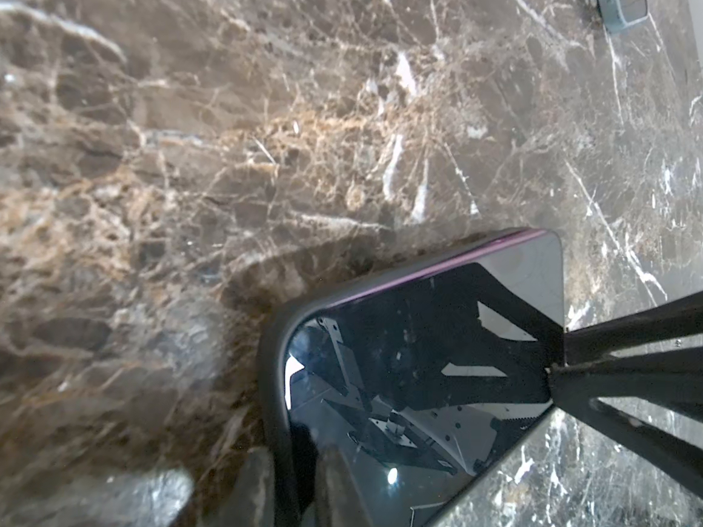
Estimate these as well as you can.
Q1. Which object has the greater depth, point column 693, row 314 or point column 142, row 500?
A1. point column 693, row 314

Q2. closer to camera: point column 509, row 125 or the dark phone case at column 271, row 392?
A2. the dark phone case at column 271, row 392

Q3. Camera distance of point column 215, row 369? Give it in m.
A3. 0.095 m

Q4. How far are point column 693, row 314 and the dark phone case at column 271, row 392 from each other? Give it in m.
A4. 0.155 m

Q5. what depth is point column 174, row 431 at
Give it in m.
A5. 0.088 m

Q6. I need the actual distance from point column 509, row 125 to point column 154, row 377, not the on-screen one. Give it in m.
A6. 0.184 m

